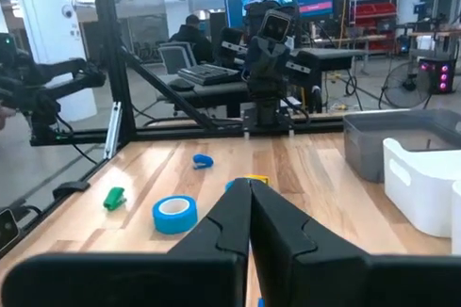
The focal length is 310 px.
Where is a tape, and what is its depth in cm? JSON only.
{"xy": [174, 209], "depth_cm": 43.8}
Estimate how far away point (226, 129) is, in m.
0.763
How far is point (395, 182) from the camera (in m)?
0.415
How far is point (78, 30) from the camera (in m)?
3.766
